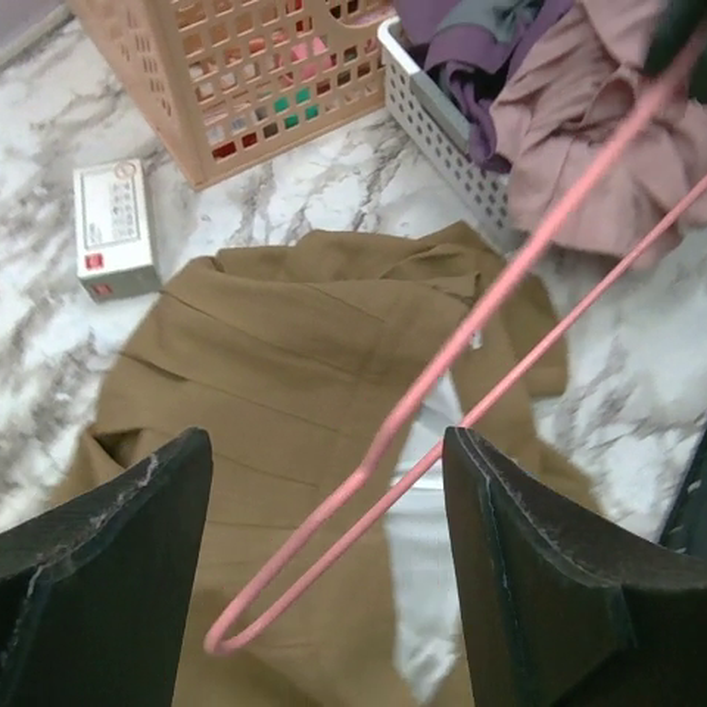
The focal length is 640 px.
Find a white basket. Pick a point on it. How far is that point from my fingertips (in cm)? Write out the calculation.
Where the fingertips would meet: at (329, 441), depth ~ 14.9 cm
White basket: at (426, 114), depth ~ 52.2 cm
Ahead = object depth - fingertip depth = 52.2 - 14.9 = 37.3 cm
Right of the fingertips ~ 6.1 cm
Down from the fingertips ~ -22.1 cm
Total distance = sqrt(ahead**2 + right**2 + down**2) = sqrt(37.3**2 + 6.1**2 + (-22.1)**2) = 43.8 cm
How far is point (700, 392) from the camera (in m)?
0.47
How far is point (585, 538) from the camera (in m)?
0.08
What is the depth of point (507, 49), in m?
0.50
